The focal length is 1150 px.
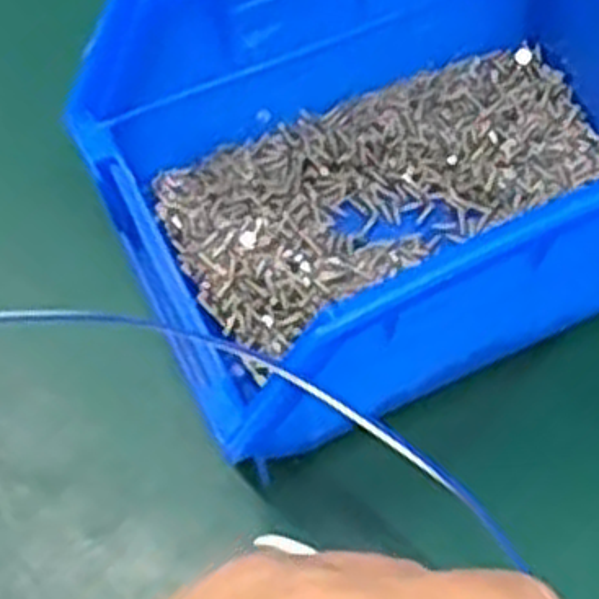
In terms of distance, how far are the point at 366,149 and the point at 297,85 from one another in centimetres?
2.5

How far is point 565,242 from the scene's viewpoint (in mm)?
246

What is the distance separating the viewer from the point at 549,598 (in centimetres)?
18.4

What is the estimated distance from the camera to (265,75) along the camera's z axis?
30.3 cm

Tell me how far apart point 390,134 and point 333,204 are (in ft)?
0.082

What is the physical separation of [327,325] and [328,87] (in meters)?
0.114

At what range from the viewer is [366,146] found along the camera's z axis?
1.033 feet

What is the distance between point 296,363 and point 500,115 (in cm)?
12.4

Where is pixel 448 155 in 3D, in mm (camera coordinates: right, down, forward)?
(41, -39, 313)

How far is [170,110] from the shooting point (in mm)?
299

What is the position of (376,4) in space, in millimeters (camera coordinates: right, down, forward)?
(20, -77, 301)

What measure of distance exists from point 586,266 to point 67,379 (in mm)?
136

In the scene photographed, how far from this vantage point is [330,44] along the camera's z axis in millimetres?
305

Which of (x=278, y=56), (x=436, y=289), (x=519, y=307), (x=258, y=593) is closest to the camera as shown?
(x=258, y=593)

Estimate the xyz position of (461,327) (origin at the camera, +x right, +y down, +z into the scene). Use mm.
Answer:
(37, 6, 262)

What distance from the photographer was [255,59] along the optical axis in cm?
29.7

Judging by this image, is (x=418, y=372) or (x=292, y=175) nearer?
(x=418, y=372)

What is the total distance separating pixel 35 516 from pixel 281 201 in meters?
0.103

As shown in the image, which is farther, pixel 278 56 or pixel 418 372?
pixel 278 56

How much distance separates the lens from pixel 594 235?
24.9 cm

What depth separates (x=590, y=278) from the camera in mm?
271

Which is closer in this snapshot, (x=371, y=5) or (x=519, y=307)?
(x=519, y=307)

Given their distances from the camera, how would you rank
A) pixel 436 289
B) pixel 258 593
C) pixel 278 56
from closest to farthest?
1. pixel 258 593
2. pixel 436 289
3. pixel 278 56
